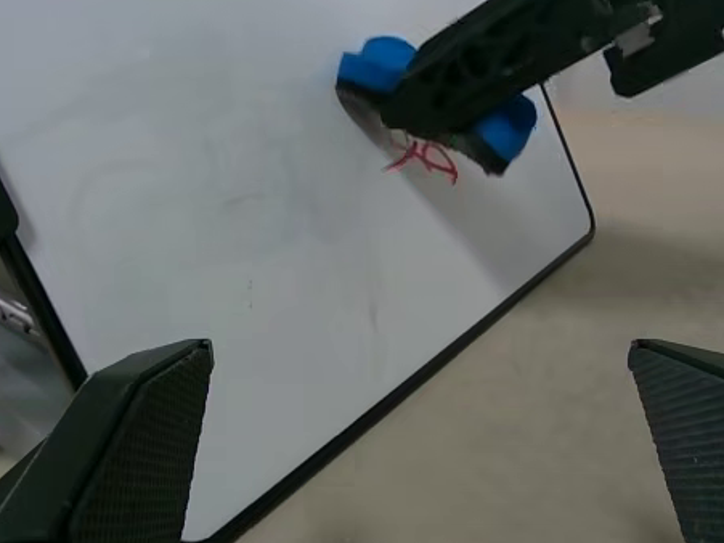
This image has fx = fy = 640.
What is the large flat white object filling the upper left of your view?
A whiteboard
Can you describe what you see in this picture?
A black robot gripper holds a blue and black eraser over a red marker scribble on a black-edged whiteboard, which rests on a beige surface.
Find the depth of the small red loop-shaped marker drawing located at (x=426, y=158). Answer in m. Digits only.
0.257
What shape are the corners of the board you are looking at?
Rounded
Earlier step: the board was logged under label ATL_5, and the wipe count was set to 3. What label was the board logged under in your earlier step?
ATL_5
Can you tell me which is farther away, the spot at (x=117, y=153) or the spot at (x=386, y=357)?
spot at (x=386, y=357)
